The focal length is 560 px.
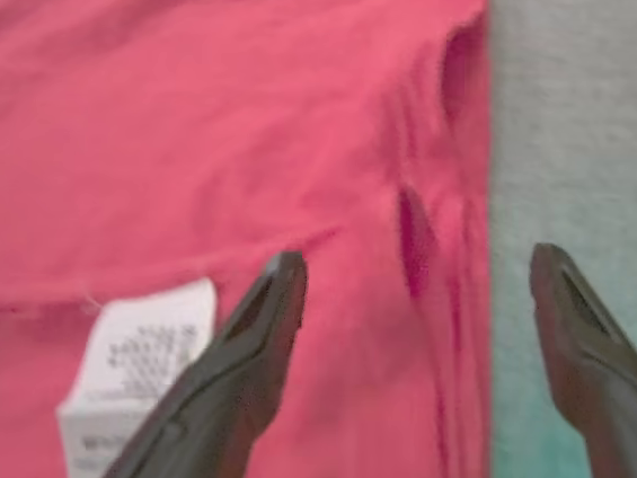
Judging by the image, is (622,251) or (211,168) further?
(211,168)

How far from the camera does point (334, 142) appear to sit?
0.154m

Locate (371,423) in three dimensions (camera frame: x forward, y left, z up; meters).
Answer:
(0.113, -0.011, -0.037)

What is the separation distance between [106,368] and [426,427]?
7.0cm

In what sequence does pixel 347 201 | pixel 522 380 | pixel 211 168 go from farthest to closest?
1. pixel 211 168
2. pixel 347 201
3. pixel 522 380

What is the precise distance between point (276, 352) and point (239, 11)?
0.154 m

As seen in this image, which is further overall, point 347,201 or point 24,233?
point 24,233

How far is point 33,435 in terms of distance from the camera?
14.1 centimetres

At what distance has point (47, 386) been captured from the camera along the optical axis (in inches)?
5.75

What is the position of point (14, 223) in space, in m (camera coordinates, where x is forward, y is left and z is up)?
(0.179, 0.088, 0.005)

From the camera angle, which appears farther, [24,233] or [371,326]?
[24,233]

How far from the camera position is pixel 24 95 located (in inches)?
8.40

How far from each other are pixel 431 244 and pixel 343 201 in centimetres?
2.8

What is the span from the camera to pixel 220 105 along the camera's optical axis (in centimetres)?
18.2

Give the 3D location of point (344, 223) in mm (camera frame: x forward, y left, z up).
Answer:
(139, -7, 4)

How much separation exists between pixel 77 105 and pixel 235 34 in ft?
0.191

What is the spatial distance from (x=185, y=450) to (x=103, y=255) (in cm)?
10.1

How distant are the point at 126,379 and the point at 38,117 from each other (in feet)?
0.386

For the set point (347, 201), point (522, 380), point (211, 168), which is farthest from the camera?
point (211, 168)

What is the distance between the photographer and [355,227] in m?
0.136

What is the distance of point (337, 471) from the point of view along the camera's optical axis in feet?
0.365

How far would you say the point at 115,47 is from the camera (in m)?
0.215

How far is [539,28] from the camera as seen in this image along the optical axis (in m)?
0.168
